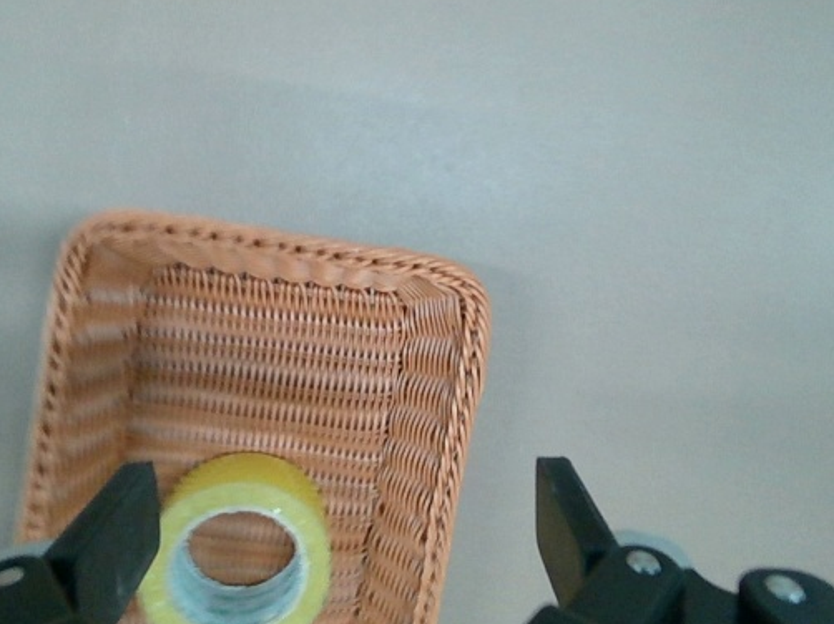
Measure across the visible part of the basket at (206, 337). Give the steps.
Actual size ~ 24.1 cm
Opposite edges: (39, 390), (464, 457)
Size in the image = sqrt((464 - 39)**2 + (457 - 390)**2) = 430 px
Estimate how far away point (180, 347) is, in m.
0.405
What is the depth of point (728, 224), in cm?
45.5
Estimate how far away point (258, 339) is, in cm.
41.2
